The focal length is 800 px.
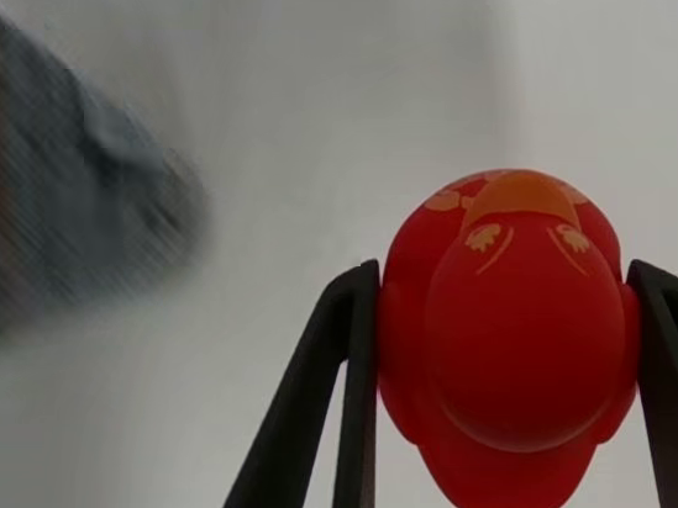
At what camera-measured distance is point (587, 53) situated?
0.798 ft

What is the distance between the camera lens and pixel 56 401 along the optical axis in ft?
0.805

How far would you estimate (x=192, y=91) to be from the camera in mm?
250

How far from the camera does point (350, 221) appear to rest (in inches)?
9.60

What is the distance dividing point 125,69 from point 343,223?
79 millimetres

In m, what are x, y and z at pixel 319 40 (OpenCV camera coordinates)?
(-0.005, -0.064, 0.249)

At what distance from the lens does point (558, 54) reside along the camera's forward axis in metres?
0.244

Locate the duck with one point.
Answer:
(508, 347)

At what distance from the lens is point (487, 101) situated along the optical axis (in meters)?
0.244

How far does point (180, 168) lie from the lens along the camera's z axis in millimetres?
248

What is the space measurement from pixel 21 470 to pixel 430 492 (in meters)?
0.121

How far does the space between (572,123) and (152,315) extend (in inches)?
5.48

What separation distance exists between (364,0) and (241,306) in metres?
0.100

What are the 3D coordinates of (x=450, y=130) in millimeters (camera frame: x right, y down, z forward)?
(34, -37, 244)

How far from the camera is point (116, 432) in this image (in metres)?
0.243
